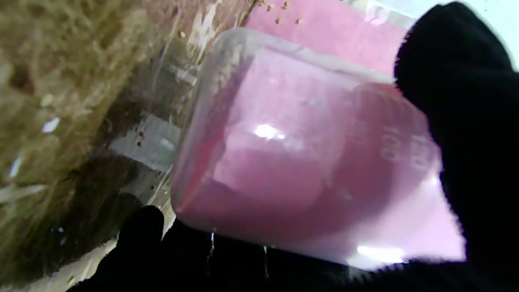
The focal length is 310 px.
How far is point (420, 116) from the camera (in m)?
0.078
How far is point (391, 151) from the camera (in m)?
0.077
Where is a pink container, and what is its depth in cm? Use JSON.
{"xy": [307, 166], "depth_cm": 7.6}
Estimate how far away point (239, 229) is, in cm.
8.0
